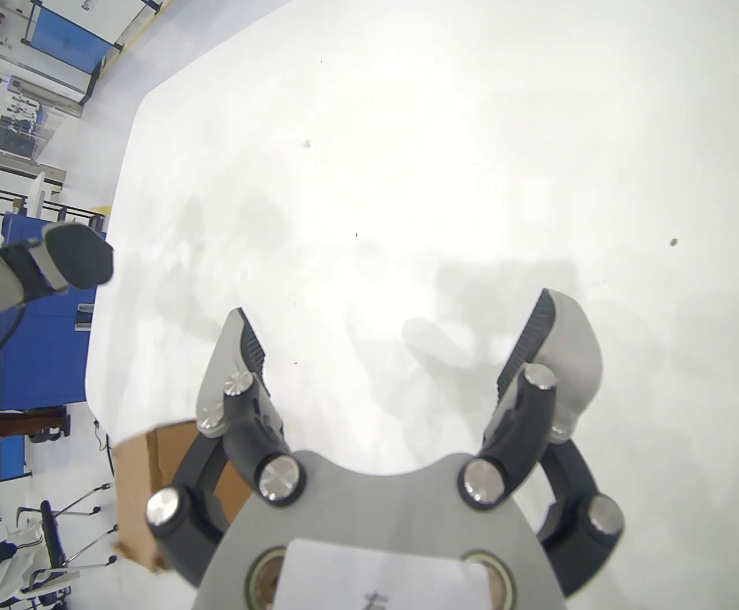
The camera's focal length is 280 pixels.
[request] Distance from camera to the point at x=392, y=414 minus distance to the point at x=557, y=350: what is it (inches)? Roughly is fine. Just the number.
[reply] 4
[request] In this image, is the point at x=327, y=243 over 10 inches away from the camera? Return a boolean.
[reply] False
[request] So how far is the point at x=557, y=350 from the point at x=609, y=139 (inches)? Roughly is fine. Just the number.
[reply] 5
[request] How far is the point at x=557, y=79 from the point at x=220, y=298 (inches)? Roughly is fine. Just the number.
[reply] 12
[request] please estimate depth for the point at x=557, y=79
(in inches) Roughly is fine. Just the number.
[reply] 6
